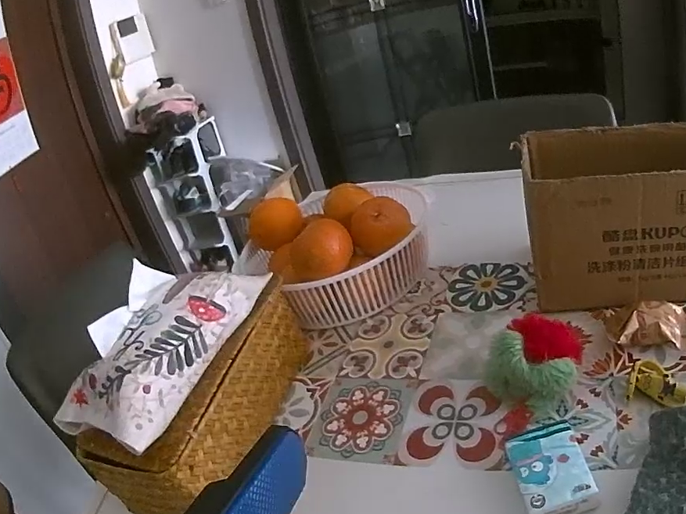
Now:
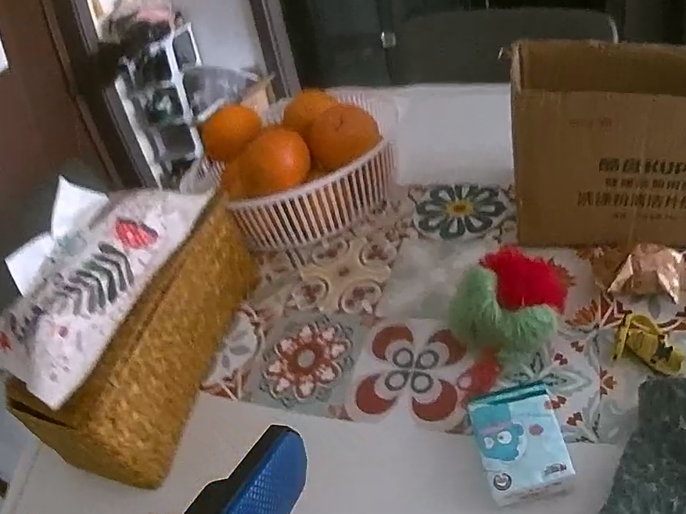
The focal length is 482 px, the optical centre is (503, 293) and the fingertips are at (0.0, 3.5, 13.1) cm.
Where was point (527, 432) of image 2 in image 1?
[556, 461]
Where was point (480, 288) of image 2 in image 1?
[509, 347]
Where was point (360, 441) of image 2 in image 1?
[412, 481]
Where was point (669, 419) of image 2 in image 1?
[677, 441]
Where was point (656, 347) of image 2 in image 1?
[662, 385]
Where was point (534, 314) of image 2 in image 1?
[556, 365]
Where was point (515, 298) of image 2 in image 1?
[539, 353]
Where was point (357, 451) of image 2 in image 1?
[410, 489]
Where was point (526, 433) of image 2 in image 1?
[555, 461]
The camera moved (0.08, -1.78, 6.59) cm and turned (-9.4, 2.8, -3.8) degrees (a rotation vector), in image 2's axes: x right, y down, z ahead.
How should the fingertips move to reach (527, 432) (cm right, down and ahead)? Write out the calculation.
Same point in image 1: (556, 461)
Lens distortion: too large to triangulate
Estimated depth: about 28.9 cm
Right of the camera: about 1.4 cm
Down from the camera: about 8.6 cm
From the fingertips = (right, down, depth) - fingertips = (1.4, 8.6, 28.9) - (0.0, 3.5, 13.1) = (1.4, 5.1, 15.8) cm
If I closed now, would that point be between the fingertips? no
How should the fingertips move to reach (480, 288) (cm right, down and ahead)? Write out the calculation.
Same point in image 1: (509, 347)
Lens distortion: small
Without the rotation = (509, 347) rotated by (9.4, -2.8, 3.8) degrees = (484, 267)
Disparity in y = 267 - 288 = -21 px
Pixels from centre = 267 - 293 = -26 px
Depth = (focal length * move down - pixels from centre * move ahead) / disparity = (482 * (-1.78) - (-26) * 6.59) / (-21) = (-857.96 - (-171.34)) / (-21) = -686.62 / (-21) = 32.7 cm
Right of the camera = (x - centre x) * depth / focal length = (480 - 503) * 32.7 / 482 = -1.6 cm
Down from the camera = (y - centre y) * depth / focal length = (288 - 293) * 32.7 / 482 = -0.3 cm
From the fingertips = (right, down, depth) - fingertips = (-1.6, -0.3, 32.7) - (0.0, 3.5, 13.1) = (-1.6, -3.8, 19.6) cm
If I closed now, would that point be between the fingertips? no
